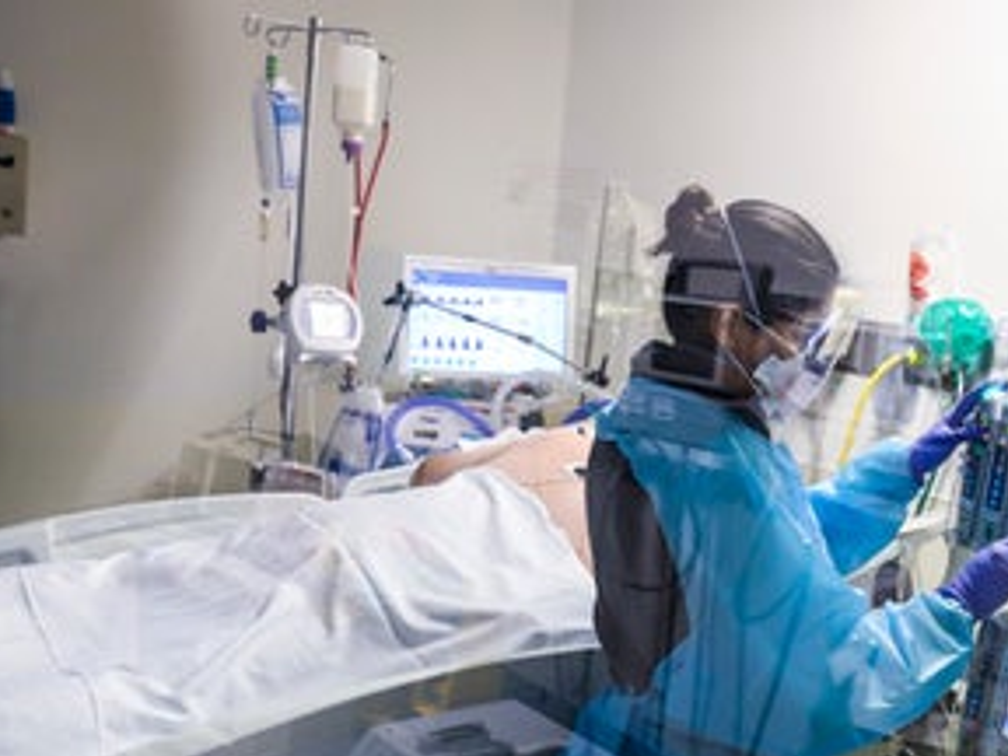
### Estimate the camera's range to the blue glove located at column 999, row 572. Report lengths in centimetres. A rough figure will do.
Around 224 cm.

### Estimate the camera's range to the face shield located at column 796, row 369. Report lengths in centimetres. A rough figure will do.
Around 206 cm.

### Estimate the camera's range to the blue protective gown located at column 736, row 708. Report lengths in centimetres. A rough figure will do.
Around 209 cm.

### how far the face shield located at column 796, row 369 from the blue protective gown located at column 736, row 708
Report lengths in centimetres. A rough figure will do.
Roughly 41 cm in a straight line.

